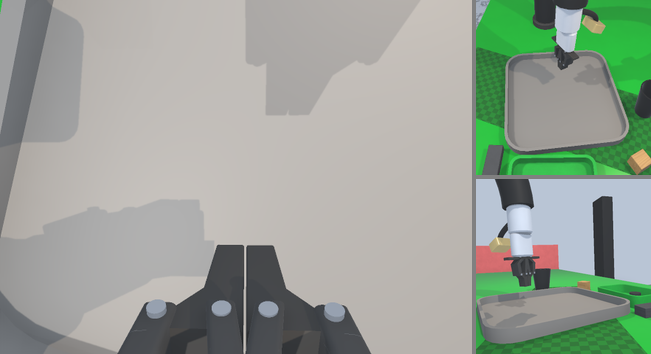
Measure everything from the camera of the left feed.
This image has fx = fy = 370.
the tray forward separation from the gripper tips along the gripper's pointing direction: 5.7 cm.
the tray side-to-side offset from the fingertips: Left: 0.5 cm.
